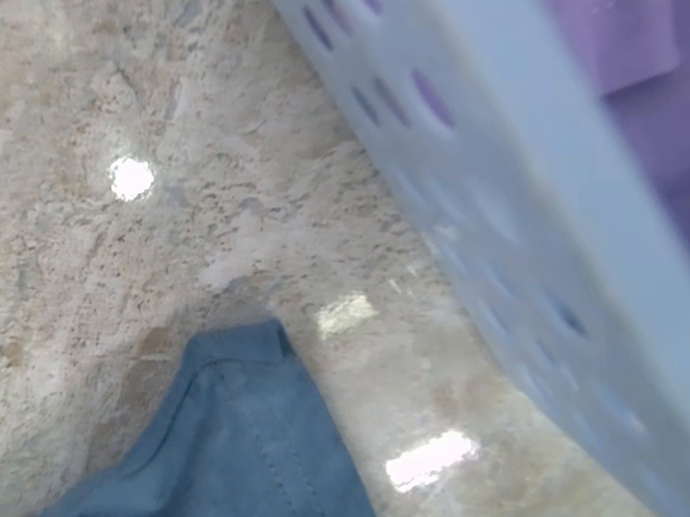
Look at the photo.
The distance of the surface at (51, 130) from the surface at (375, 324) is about 0.084 metres.
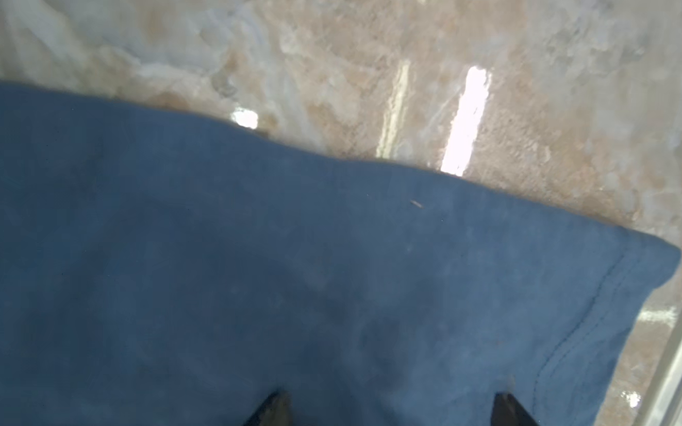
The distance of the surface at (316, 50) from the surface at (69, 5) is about 0.056 metres.
